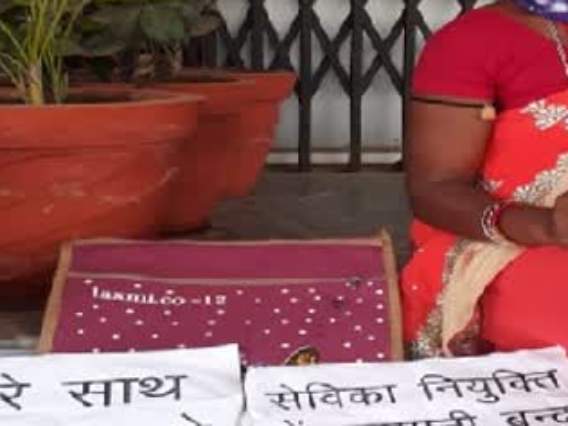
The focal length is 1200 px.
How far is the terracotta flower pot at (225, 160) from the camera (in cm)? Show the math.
Edges: (194, 69), (194, 230)
Actual size ≈ 30.6 cm
Apparent size = 230 - 69 = 161 px
Distance from the camera = focal length × actual size / apparent size = 1200 × 30.6 / 161 = 228.1 cm
